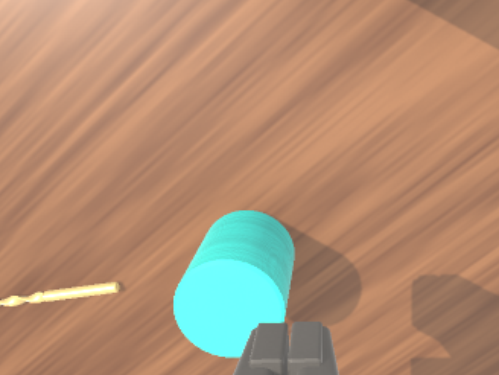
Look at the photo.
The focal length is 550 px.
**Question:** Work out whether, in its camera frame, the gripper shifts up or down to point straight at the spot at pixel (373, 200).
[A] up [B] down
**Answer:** A

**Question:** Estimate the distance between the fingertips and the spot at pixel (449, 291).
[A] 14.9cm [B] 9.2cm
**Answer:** B

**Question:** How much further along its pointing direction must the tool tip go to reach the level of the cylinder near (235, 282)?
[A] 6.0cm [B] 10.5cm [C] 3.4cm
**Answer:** C

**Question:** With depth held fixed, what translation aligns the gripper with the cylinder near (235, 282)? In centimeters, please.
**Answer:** 1.8cm to the left, 0.2cm up.

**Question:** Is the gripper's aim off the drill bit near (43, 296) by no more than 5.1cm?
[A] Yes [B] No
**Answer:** B

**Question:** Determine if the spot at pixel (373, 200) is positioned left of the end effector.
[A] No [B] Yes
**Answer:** A

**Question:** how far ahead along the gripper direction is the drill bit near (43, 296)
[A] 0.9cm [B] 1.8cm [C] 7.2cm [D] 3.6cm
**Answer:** C

